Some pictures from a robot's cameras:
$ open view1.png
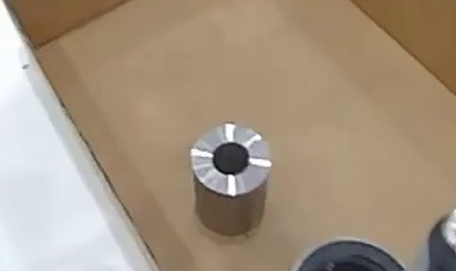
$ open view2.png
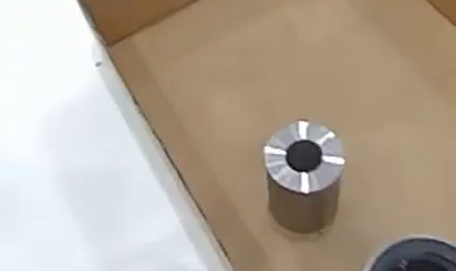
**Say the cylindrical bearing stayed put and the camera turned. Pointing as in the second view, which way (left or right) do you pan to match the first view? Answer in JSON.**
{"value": "right"}

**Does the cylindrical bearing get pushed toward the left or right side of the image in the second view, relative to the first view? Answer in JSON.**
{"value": "right"}

